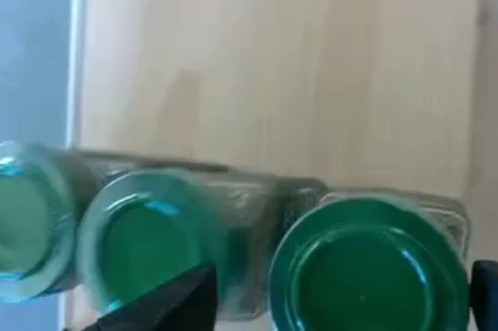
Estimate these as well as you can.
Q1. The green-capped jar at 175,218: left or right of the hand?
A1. left

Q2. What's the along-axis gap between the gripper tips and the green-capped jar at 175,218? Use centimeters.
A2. about 1.0 cm

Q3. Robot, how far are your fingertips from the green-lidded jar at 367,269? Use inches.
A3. about 0.4 in

